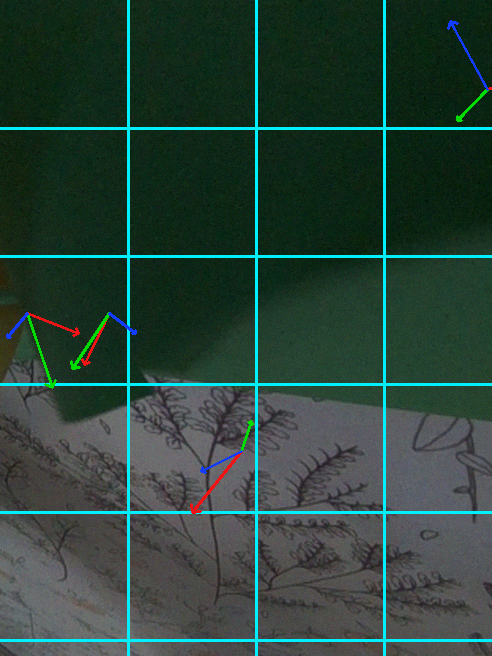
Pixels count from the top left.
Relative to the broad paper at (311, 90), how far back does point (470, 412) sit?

2.4 cm

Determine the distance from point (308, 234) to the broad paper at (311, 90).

1.6 cm

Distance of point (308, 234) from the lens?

6.3 cm

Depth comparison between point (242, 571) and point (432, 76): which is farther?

point (242, 571)

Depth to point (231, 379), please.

9.0 cm

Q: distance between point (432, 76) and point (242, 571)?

13.2 cm

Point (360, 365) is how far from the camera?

7.6 cm

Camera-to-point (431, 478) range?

9.2 cm

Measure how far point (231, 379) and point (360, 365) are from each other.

2.1 cm

